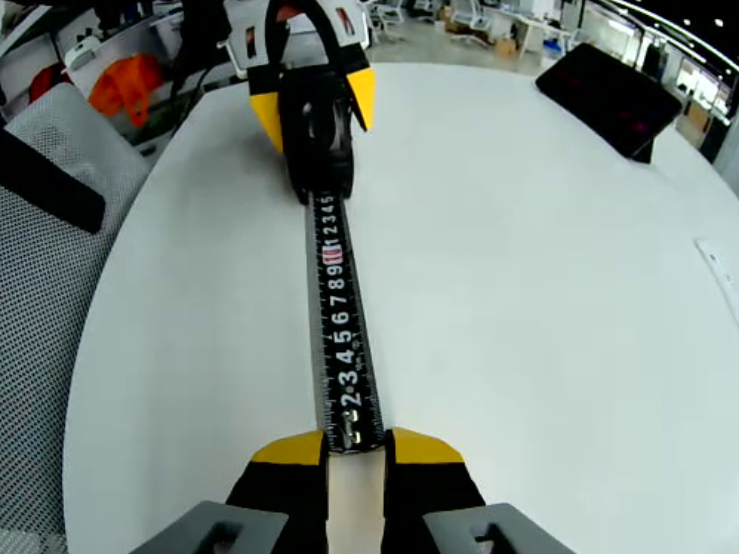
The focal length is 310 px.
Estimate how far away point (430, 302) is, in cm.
16.3
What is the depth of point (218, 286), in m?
0.175
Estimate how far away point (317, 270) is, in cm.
16.9
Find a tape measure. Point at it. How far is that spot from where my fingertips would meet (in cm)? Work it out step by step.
Where the fingertips would meet: at (367, 418), depth ≈ 12.5 cm
Tape measure: at (351, 421), depth ≈ 11.7 cm
Ahead = object depth − fingertip depth = 11.7 − 12.5 = -0.8 cm
Right of the fingertips ≈ -0.7 cm
Down from the fingertips ≈ -0.3 cm
Straight-line distance = √(ahead² + right² + down²) = √((-0.8)² + (-0.7)² + (-0.3)²) = 1.1 cm
